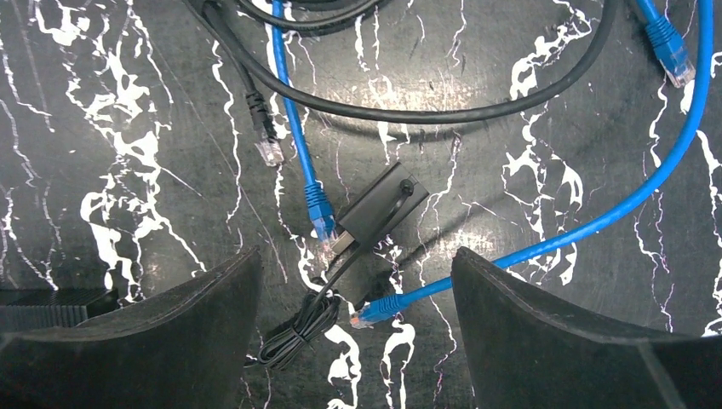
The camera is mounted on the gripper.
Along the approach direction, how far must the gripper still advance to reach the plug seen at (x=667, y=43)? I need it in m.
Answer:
0.127 metres
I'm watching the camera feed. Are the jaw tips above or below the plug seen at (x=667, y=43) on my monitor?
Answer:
below
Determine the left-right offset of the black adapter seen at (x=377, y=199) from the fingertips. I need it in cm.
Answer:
right by 1.7 centimetres
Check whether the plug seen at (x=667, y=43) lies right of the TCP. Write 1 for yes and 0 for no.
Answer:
1
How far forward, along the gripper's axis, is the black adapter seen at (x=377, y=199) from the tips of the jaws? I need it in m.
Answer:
0.053 metres
